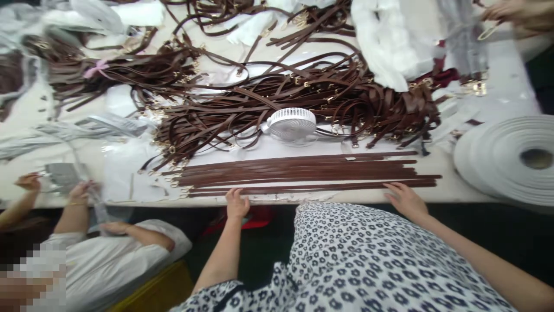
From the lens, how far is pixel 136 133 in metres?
0.632

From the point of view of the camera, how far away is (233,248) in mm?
375

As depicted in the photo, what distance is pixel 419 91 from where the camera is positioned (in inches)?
19.80

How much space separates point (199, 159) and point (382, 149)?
0.849 meters

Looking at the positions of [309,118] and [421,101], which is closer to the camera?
[309,118]

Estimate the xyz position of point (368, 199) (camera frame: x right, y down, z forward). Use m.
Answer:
(0.343, 0.226, 0.546)

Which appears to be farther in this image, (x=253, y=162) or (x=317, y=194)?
(x=253, y=162)

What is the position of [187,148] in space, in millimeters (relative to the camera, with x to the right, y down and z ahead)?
(-484, -57, 692)

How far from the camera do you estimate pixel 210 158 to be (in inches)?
27.24

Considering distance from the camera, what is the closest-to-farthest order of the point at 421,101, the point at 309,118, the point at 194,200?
the point at 309,118
the point at 421,101
the point at 194,200

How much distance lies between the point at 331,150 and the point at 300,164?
159 millimetres

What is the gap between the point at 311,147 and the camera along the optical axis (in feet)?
2.003

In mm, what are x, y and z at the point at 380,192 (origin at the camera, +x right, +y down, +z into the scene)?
(380, 186, 529)

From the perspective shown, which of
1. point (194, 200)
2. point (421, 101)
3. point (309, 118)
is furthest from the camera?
point (194, 200)

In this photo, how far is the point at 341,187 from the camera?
564mm

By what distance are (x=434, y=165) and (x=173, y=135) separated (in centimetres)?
117.1

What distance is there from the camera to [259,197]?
1.981 ft

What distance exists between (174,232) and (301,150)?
0.986 meters

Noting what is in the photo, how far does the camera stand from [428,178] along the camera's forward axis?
0.537 metres

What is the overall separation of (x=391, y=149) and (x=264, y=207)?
31.54 inches

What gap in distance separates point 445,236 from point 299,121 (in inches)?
20.84

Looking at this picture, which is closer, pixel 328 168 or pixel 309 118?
pixel 309 118

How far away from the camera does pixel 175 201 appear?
0.672m
